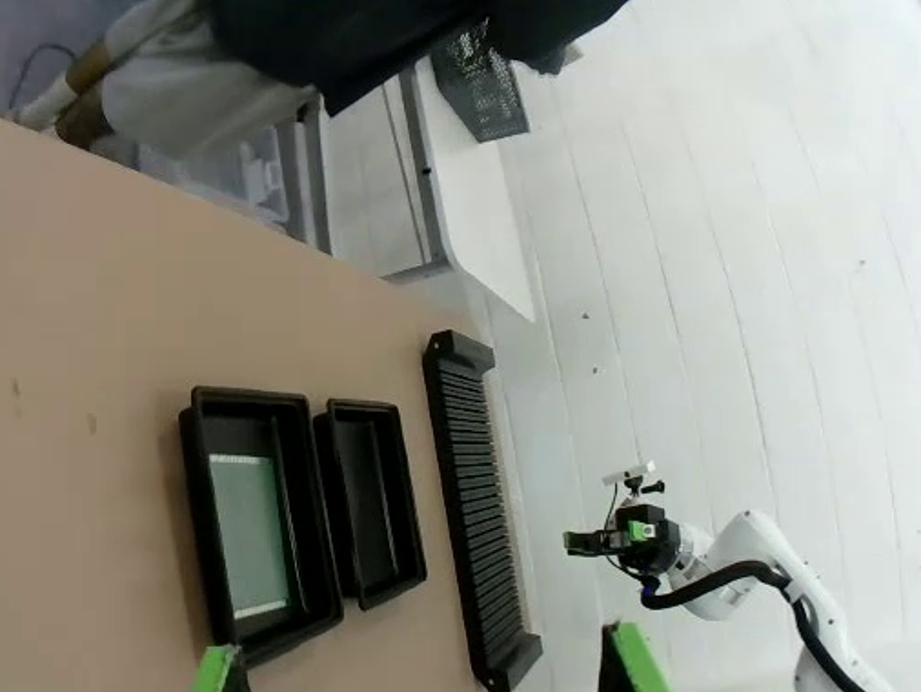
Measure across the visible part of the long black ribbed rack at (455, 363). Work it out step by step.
Real size ≈ 45.9 cm
Edges: (453, 332), (511, 687)
Apparent size = √((511 − 453)² + (687 − 332)²) = 360 px
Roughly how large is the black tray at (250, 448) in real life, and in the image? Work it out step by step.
Real size ≈ 18.8 cm
Edges: (238, 391), (282, 651)
Apparent size = √((282 − 238)² + (651 − 391)²) = 264 px
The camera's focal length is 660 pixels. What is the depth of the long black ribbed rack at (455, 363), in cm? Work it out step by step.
Depth = focal length × real size ÷ apparent size = 660 × 45.9 ÷ 360 = 84.2 cm
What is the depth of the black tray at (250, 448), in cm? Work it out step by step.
Depth = focal length × real size ÷ apparent size = 660 × 18.8 ÷ 264 = 47.0 cm
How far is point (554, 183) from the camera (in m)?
2.018
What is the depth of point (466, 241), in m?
1.162
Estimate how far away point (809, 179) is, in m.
1.696
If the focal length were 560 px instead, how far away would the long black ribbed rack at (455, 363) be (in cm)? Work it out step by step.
Depth = focal length × real size ÷ apparent size = 560 × 45.9 ÷ 360 = 71.4 cm
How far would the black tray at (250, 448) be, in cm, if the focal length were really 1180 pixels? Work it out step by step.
Depth = focal length × real size ÷ apparent size = 1180 × 18.8 ÷ 264 = 84.0 cm
